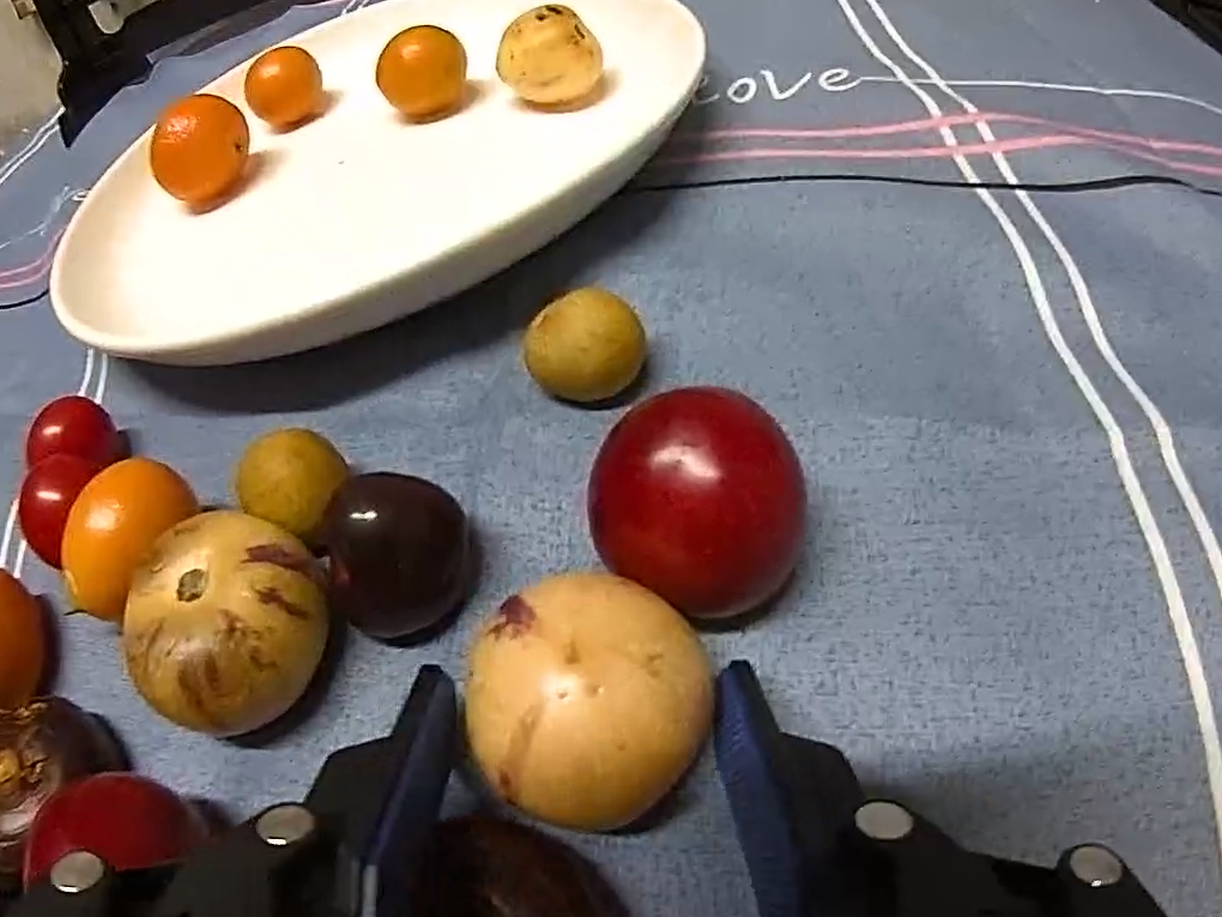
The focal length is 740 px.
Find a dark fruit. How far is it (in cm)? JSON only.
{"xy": [393, 534], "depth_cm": 12.9}
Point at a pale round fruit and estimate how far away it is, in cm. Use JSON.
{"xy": [586, 691], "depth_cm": 10.1}
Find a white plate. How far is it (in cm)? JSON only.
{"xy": [367, 215], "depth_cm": 22.9}
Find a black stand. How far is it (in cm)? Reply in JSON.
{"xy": [101, 58], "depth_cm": 44.3}
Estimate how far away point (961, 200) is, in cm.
18.2
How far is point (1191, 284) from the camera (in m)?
0.150
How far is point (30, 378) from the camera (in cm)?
23.0
